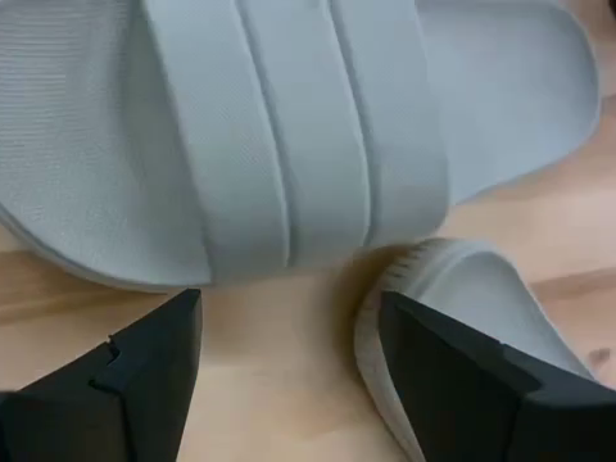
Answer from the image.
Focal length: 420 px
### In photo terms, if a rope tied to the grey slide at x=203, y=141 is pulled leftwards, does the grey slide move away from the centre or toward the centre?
Away from the centre

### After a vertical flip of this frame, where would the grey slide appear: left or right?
Left

